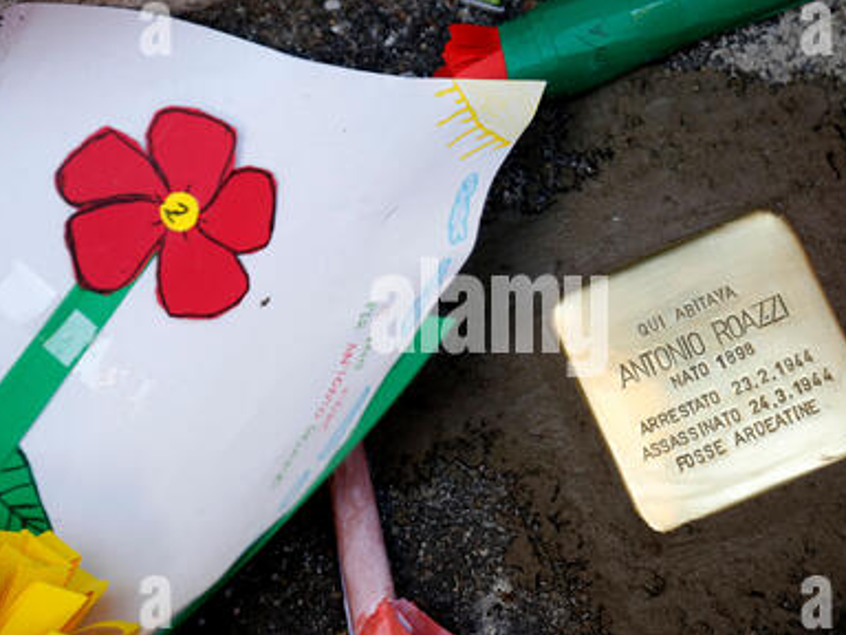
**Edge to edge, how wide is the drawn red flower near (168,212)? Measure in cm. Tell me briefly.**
Measured across, the drawn red flower near (168,212) comes to 8.0cm.

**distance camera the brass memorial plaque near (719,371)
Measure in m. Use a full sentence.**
The brass memorial plaque near (719,371) has a depth from the camera of 0.431m.

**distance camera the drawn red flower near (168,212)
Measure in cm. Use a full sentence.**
The camera sees the drawn red flower near (168,212) at a depth of 37.5cm.

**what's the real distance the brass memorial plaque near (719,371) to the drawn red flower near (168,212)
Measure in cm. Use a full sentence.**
The brass memorial plaque near (719,371) and the drawn red flower near (168,212) sit about 22.5cm from each other.

